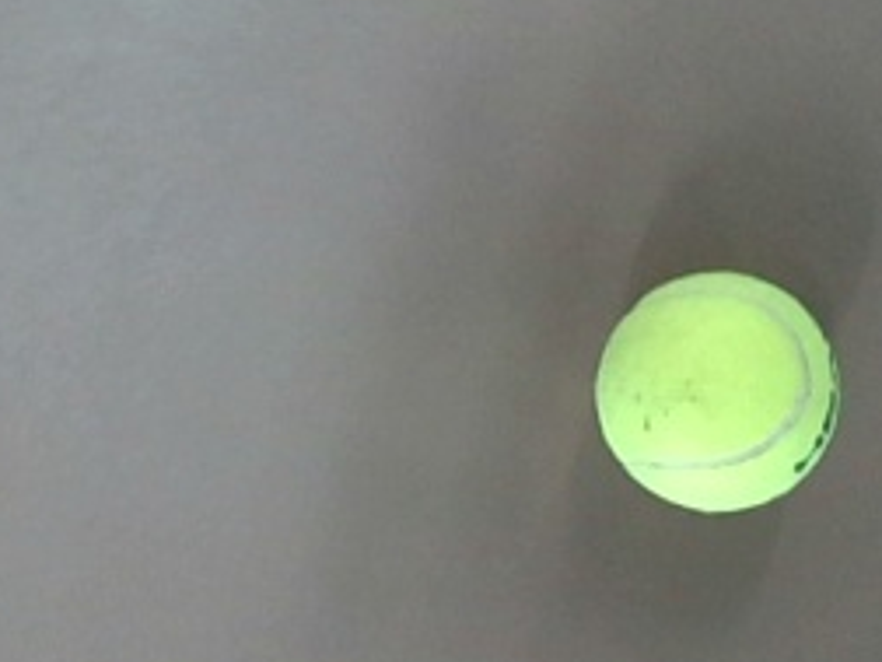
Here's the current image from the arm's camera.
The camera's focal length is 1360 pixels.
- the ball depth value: 35.7 cm
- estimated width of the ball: 6.4 cm
